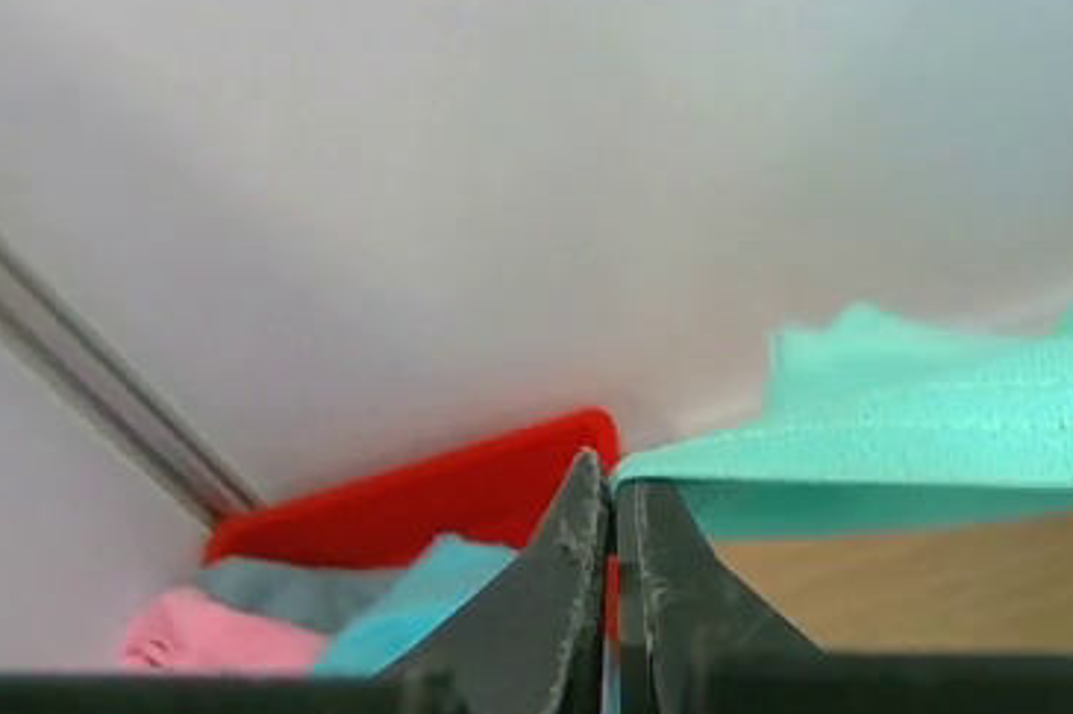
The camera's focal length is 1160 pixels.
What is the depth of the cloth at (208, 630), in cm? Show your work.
Real size ≈ 10.1 cm
Edges: (127, 630), (307, 630)
Size in pixels = 307 − 127 = 180 px
Distance = focal length × real size ÷ size in pixels = 1160 × 10.1 ÷ 180 = 65.1 cm
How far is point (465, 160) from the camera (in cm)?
63.5
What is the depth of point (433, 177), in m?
0.639
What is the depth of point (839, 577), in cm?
70.7
